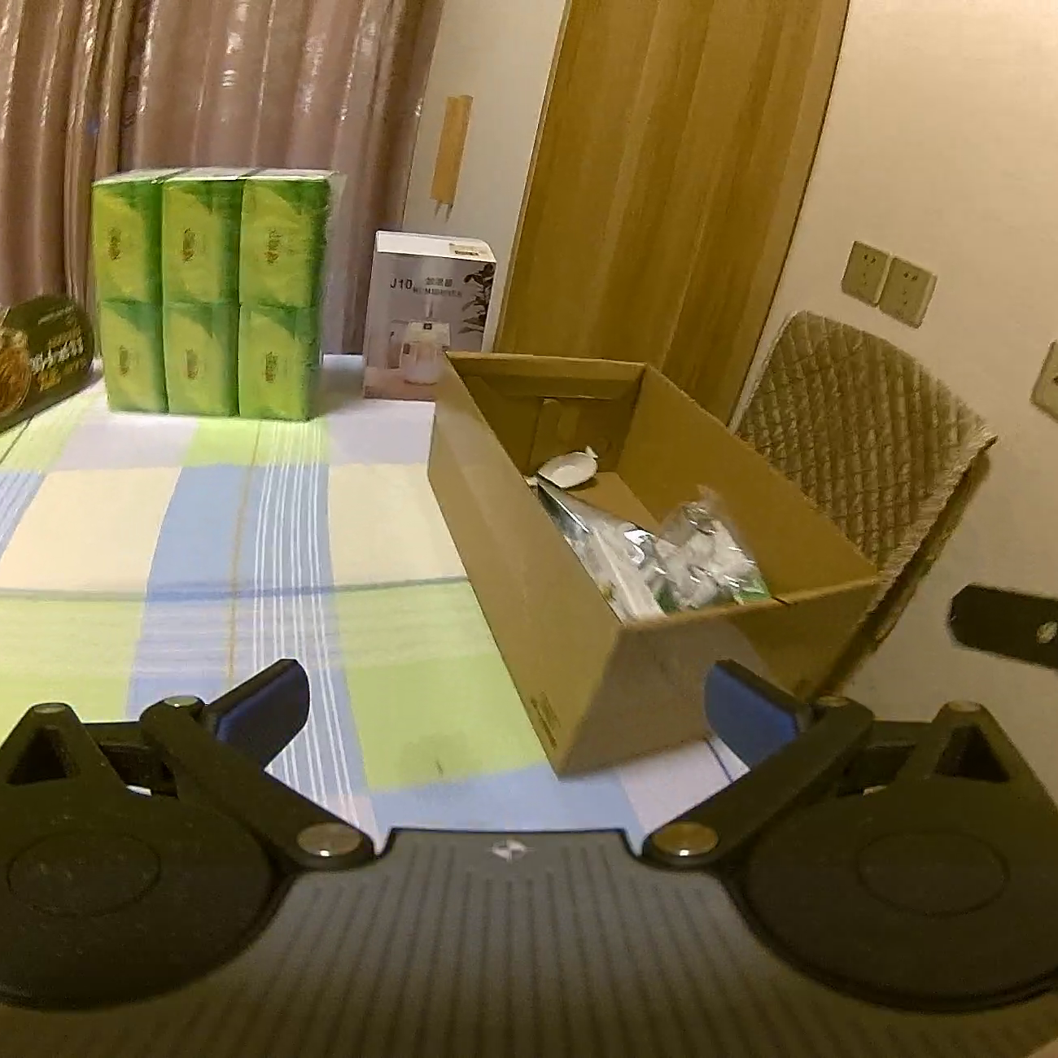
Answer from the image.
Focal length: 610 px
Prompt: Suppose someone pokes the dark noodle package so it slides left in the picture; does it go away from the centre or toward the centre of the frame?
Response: Away from the centre

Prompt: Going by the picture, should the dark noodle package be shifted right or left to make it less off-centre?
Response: Right

